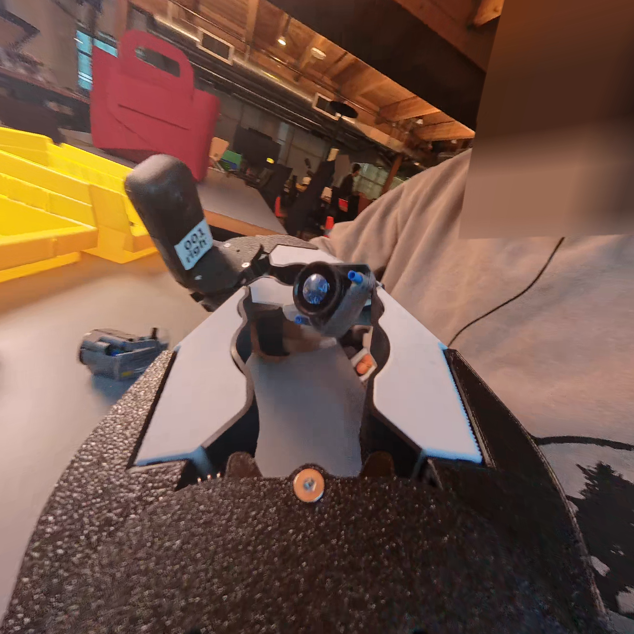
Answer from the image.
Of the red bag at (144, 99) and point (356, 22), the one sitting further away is point (356, 22).
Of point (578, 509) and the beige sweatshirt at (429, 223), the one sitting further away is the beige sweatshirt at (429, 223).
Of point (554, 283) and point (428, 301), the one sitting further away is point (428, 301).
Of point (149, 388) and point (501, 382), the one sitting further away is point (501, 382).
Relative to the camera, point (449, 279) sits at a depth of 25.6 cm.
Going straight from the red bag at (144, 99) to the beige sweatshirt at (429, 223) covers 94.6 cm.
